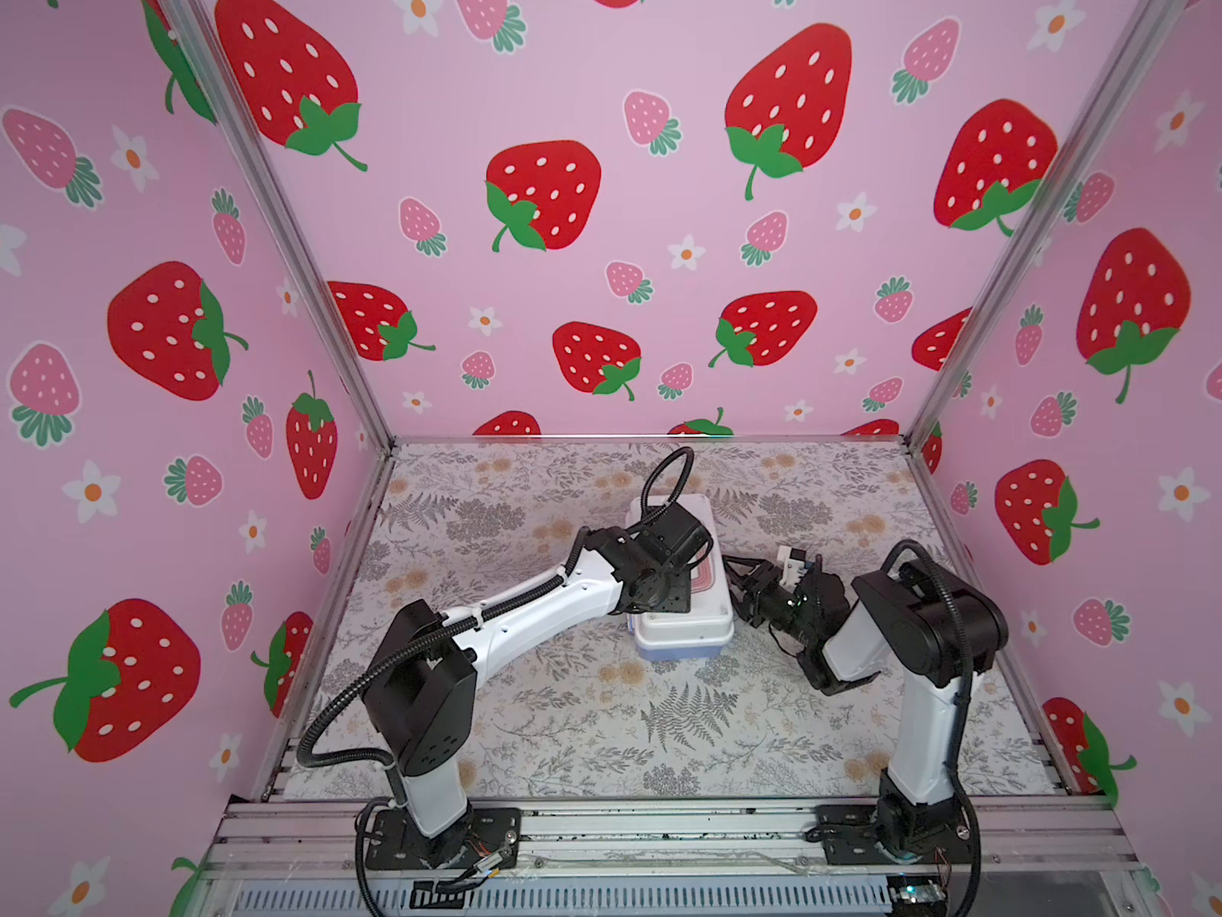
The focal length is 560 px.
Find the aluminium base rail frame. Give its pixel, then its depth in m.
(752, 831), 0.772 m
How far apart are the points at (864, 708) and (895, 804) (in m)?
0.212
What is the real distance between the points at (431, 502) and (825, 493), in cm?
80.9
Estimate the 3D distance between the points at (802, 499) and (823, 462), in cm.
12.7
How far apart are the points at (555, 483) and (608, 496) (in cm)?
11.7
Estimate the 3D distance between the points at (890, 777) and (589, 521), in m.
0.646
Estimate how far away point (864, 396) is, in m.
1.198
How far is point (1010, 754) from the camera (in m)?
0.826
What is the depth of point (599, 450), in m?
1.229
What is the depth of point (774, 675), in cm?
90.6
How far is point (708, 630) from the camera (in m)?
0.845
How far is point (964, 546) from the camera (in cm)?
111.7
